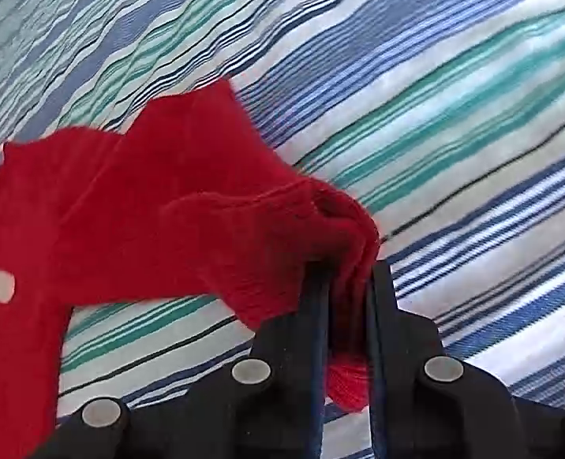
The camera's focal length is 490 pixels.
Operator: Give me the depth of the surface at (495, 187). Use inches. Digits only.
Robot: 6.3
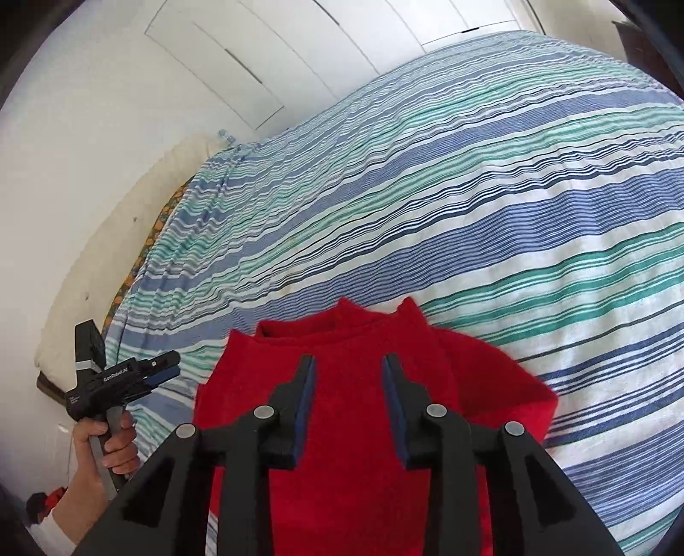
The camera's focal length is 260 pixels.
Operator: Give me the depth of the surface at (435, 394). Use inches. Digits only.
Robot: 5.8
